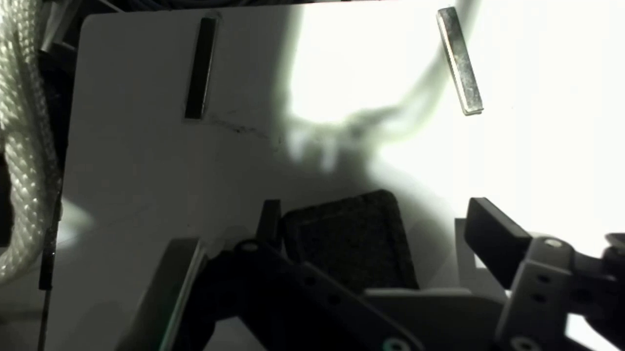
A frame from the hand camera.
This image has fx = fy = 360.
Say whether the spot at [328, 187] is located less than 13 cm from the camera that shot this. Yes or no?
No

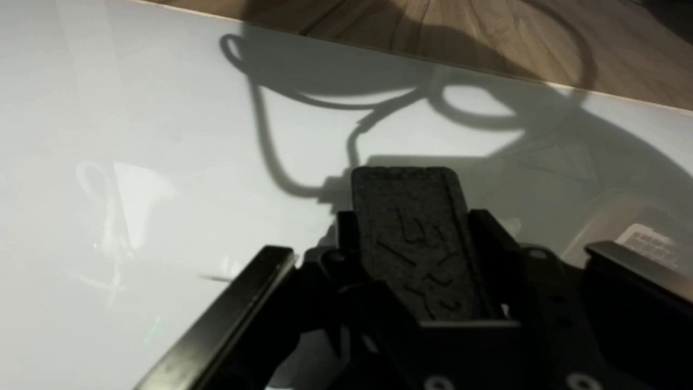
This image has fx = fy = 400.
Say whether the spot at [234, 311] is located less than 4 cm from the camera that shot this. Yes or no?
No

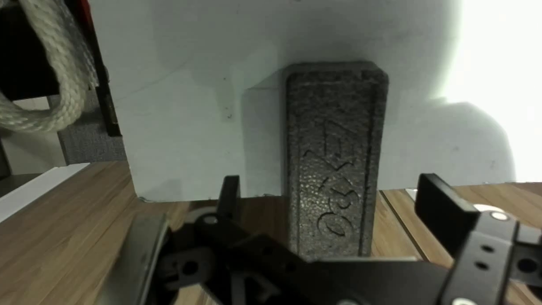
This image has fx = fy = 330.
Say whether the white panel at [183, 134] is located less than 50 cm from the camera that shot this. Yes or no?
Yes

